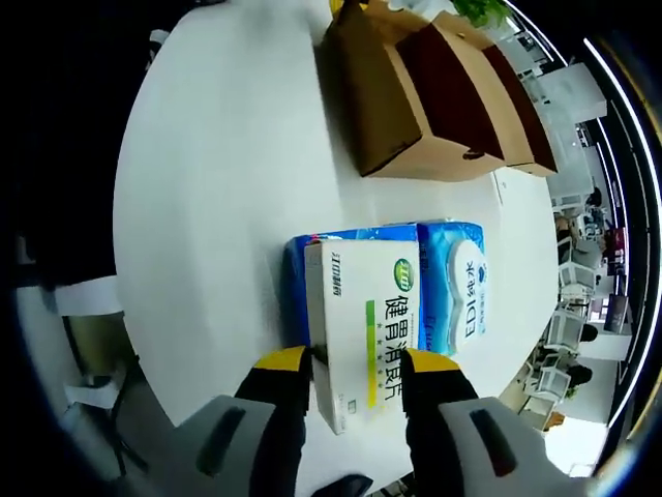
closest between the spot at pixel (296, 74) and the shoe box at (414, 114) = The shoe box at (414, 114).
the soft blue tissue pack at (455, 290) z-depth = 17.4 centimeters.
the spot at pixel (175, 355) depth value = 13.5 centimeters.
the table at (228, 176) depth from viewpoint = 16.3 centimeters.
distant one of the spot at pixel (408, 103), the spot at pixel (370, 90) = The spot at pixel (370, 90).
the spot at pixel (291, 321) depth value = 18.1 centimeters.
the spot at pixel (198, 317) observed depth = 14.8 centimeters.
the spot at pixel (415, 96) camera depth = 26.2 centimeters.
